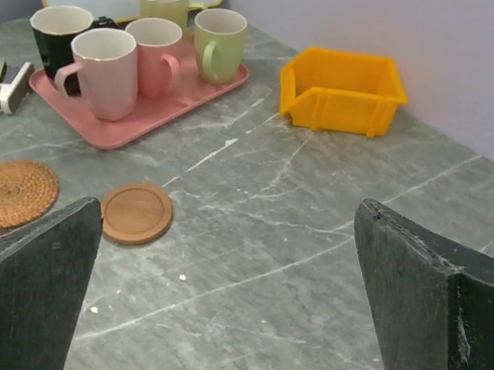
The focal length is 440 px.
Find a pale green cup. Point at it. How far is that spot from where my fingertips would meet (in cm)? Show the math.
Where the fingertips would meet: at (227, 208), depth: about 14.9 cm
Pale green cup: at (219, 24), depth: about 71.4 cm
Forward = object depth - fingertip depth = 71.4 - 14.9 = 56.5 cm
Right of the fingertips: about -3.4 cm
Down from the fingertips: about -23.0 cm
Straight-line distance = sqrt(forward^2 + right^2 + down^2) = sqrt(56.5^2 + (-3.4)^2 + (-23.0)^2) = 61.1 cm
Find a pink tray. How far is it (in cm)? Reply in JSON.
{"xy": [107, 135], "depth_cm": 61.4}
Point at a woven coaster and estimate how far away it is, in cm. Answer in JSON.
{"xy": [12, 193], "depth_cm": 52.4}
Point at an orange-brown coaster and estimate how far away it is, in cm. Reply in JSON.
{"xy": [137, 206], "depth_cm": 53.0}
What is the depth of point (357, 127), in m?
0.67
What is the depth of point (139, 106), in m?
0.67
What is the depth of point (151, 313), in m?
0.44
